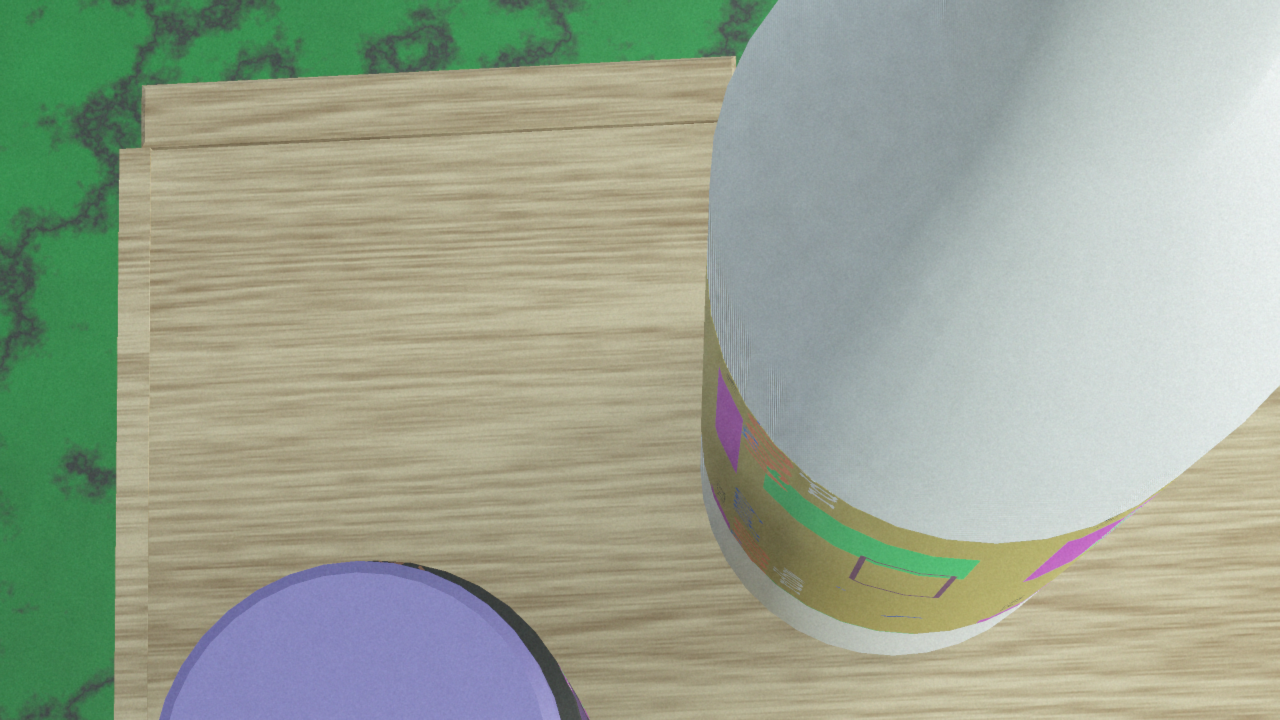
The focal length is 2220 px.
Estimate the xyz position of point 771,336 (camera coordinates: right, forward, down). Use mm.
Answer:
(15, 260, -3)

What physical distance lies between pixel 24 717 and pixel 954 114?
32.50 inches

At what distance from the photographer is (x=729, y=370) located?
29.9 centimetres

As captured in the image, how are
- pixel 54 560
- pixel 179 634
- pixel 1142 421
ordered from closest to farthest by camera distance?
1. pixel 1142 421
2. pixel 179 634
3. pixel 54 560

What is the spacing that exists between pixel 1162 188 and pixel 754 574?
0.211 meters

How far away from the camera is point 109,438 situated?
0.993 meters

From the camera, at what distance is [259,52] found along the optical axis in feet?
3.391

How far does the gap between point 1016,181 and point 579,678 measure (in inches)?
9.53

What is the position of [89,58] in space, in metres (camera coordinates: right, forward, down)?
(-0.257, 1.035, -0.141)

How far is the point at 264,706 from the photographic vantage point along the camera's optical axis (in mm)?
322

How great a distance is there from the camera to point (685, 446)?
45.0 centimetres

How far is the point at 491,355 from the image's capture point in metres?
0.455

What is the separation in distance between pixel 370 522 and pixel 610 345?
0.061 metres

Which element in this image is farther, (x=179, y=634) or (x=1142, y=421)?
(x=179, y=634)

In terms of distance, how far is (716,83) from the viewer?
0.467m

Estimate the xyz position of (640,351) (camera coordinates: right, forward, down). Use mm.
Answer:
(0, 454, -2)

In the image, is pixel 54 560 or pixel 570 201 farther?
pixel 54 560

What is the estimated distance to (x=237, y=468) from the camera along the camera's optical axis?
451mm

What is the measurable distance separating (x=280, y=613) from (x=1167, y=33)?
0.607 feet

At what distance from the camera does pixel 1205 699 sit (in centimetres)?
43.6

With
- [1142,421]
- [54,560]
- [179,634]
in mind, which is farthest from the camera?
[54,560]

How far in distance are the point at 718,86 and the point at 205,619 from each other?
0.501ft
